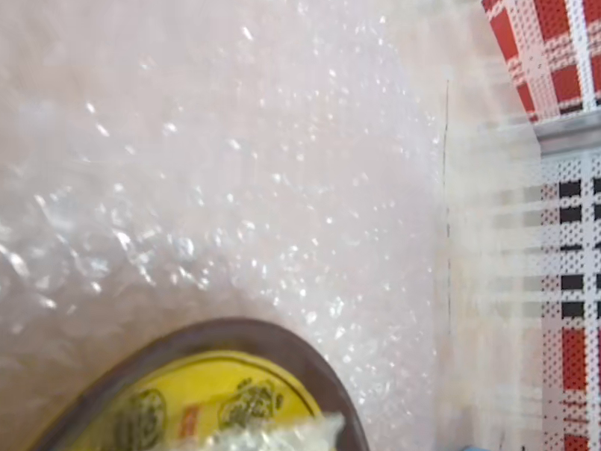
Can you tell me whether the spot at (20,340) or the spot at (163,65) is closer to the camera? Answer: the spot at (20,340)
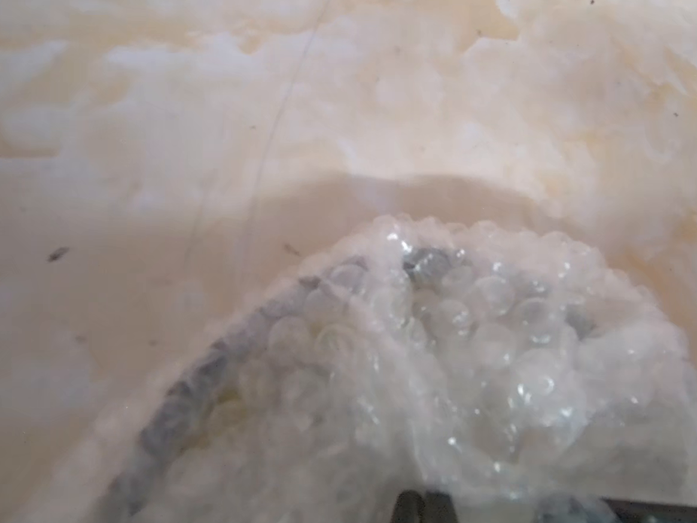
Can you tell me whether the spot at (56,163) or the spot at (654,154) is closer to the camera? Answer: the spot at (56,163)
